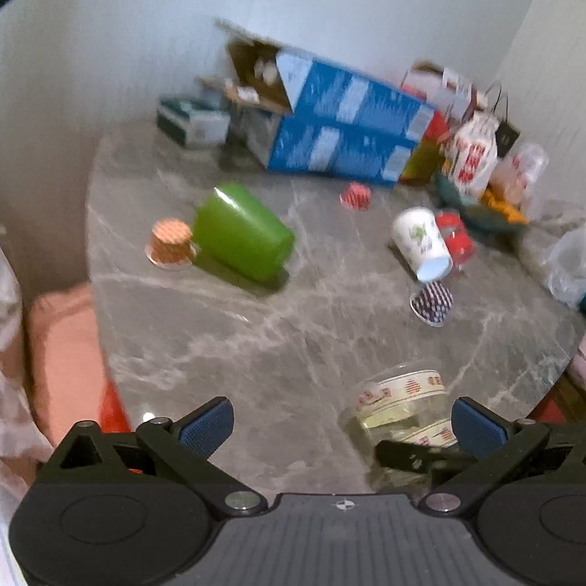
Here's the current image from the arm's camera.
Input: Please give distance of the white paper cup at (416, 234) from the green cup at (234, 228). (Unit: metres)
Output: ~0.233 m
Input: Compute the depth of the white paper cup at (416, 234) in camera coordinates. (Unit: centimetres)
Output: Estimated at 41.1 cm.
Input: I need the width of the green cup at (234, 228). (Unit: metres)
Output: It measures about 0.065 m.
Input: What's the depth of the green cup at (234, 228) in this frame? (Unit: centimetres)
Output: Maybe 27.6 cm.
